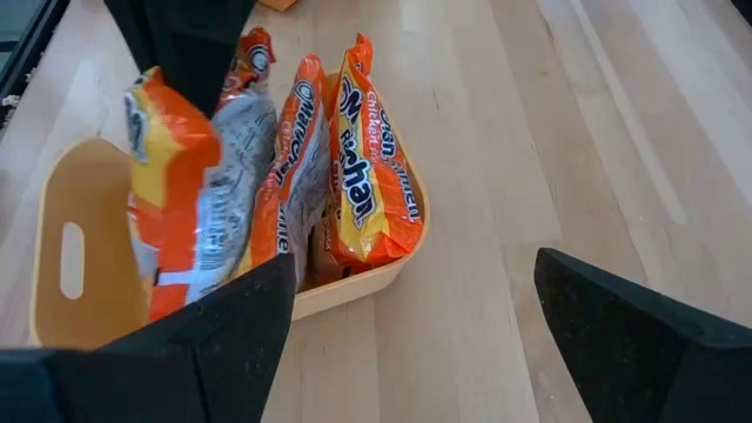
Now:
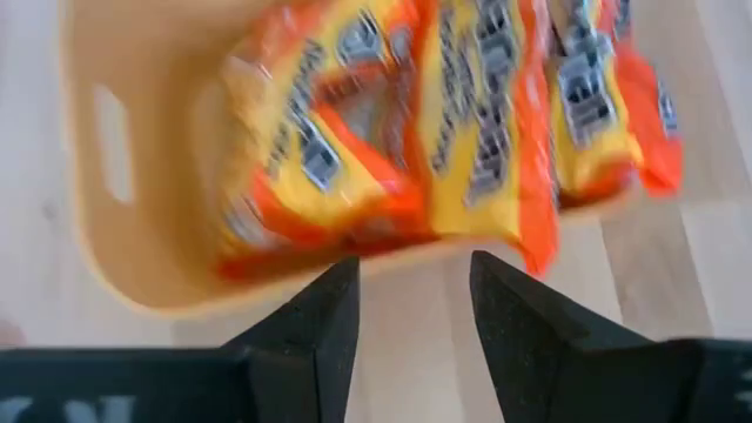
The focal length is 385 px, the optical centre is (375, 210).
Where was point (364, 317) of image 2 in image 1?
[308, 389]
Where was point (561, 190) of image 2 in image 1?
moved
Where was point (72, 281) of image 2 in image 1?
hidden
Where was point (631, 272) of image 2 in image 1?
[544, 364]
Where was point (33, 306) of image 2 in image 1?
hidden
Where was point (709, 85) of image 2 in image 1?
[610, 209]
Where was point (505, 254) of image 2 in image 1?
[431, 342]
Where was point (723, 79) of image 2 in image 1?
[621, 205]
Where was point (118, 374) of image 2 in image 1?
on the gripper
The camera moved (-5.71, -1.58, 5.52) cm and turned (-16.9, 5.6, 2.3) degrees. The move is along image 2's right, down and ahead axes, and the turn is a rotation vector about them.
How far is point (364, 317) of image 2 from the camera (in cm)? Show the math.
Match in image 1: (308, 389)
Lens distortion: small
Without the rotation = (308, 389) rotated by (16.9, -5.6, -2.3) degrees = (280, 269)
Shift in x = 280 - 364 = -84 px
Pixels from centre = 280 - 375 = -95 px
Depth = (focal length · move right - pixels from centre · move ahead) / shift = (385 · (-5.71) - (-95) · 5.52) / (-84) = (-2198.35 - (-524.4)) / (-84) = -1673.95 / (-84) = 19.9 cm
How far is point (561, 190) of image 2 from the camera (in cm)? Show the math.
Match in image 1: it moved, so can't triangulate
Depth ≈ 12.8 cm
